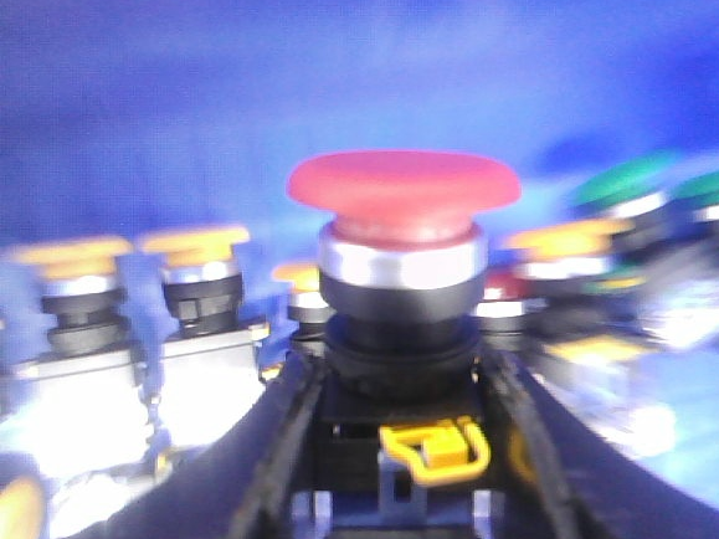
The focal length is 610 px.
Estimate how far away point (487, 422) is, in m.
0.109
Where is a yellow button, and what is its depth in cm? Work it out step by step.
Position in the image: (189, 246)
Edge pixels: (193, 228), (196, 265)
Span in pixels = √((196 - 193)² + (265 - 228)²) = 37 px
True span ≈ 1.3 cm
Distance from the camera = focal length · true span / span in pixels = 610 · 1.3 / 37 = 21.4 cm
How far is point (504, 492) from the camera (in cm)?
9.9
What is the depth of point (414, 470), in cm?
9.9
